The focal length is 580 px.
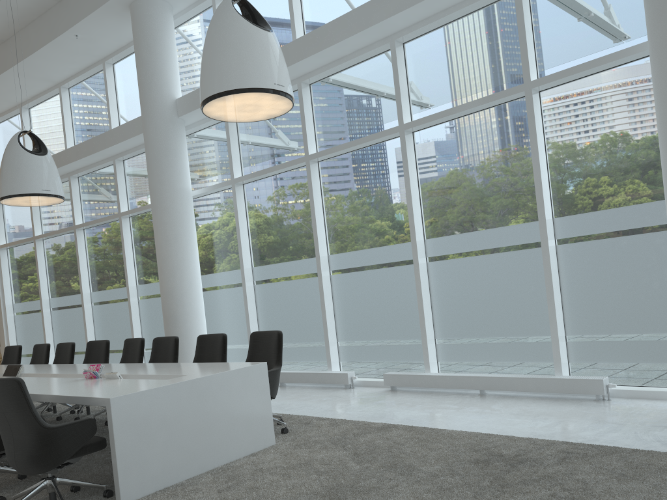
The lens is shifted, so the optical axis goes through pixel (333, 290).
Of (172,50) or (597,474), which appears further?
(172,50)

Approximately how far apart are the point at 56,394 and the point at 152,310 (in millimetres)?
6560

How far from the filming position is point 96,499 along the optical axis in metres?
4.09

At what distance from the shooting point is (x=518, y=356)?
20.8 feet

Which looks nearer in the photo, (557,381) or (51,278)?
(557,381)

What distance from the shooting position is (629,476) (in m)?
3.45

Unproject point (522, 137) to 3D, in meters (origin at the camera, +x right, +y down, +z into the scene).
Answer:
(2.00, -1.62, 6.13)

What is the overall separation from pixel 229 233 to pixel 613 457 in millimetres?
6913

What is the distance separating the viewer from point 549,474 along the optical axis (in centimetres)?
361

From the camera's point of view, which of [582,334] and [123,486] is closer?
[123,486]

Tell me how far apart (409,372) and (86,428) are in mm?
4068

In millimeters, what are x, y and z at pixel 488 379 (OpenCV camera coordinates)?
(1654, 955, 6176)

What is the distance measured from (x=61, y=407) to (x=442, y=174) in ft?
20.8

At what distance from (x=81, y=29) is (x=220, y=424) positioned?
27.1 feet

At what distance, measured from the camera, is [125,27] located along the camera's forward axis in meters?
9.87

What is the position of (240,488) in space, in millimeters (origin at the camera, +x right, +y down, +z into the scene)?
(-644, 1369, 3980)

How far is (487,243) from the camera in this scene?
6.49 m

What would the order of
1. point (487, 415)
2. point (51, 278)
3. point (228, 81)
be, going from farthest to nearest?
point (51, 278)
point (487, 415)
point (228, 81)

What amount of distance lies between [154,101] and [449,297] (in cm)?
558

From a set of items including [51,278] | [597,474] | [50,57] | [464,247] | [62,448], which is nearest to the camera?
[597,474]

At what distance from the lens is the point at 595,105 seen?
221 inches

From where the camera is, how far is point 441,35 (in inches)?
263

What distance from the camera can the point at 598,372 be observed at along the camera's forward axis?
18.9 ft
